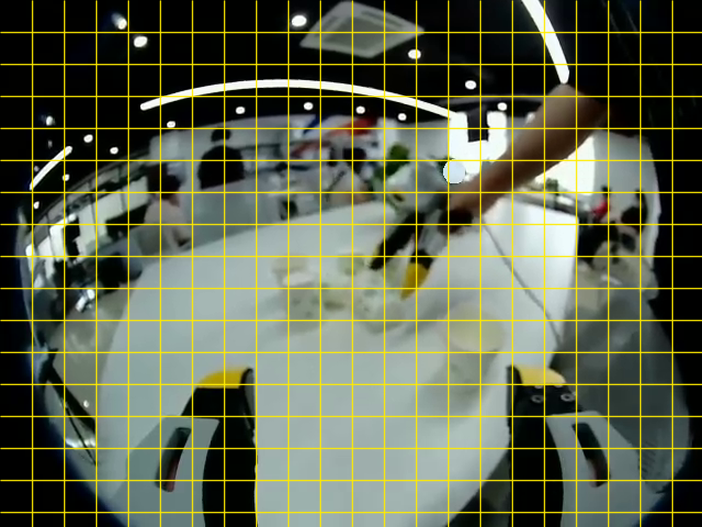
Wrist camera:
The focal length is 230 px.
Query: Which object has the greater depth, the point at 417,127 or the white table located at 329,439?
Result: the point at 417,127
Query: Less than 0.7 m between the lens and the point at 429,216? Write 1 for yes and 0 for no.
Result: 1
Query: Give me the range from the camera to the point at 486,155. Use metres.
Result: 4.35 m
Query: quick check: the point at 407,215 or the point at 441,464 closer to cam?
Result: the point at 441,464
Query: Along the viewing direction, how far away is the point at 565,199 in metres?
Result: 2.21 m
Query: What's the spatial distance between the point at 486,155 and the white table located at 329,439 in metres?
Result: 5.58 m
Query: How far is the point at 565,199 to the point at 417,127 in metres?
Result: 4.36 m
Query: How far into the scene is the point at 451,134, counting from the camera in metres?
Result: 4.77 m
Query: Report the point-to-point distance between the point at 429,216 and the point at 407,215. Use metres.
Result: 0.05 m
